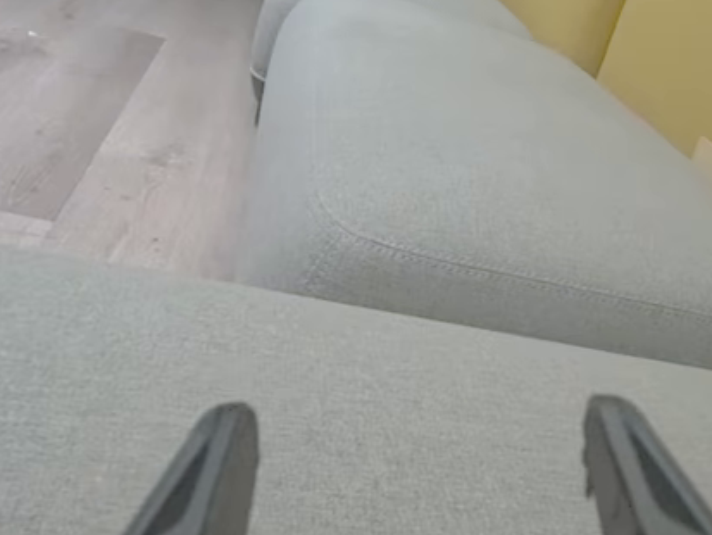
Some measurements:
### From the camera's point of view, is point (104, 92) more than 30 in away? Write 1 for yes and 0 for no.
1

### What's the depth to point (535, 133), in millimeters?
906

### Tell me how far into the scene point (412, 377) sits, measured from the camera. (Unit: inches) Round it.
15

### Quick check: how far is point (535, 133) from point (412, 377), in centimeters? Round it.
58

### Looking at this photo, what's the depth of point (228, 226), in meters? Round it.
1.39

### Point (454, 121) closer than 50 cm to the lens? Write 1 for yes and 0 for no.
0

